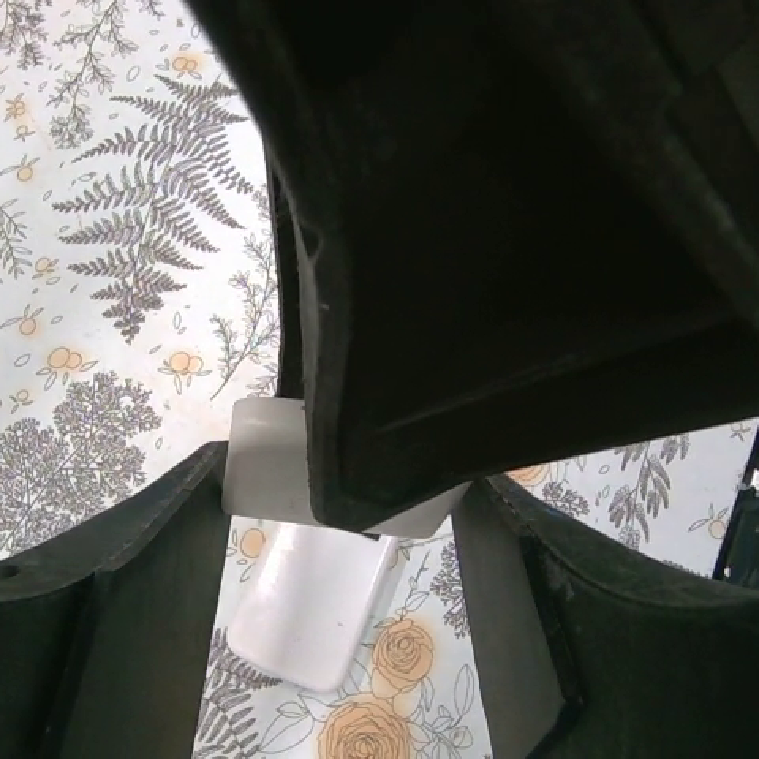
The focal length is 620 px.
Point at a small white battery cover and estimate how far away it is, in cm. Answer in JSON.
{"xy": [305, 607], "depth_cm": 25.8}
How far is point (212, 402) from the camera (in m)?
0.299
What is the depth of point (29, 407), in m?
0.298
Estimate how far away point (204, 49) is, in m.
0.353
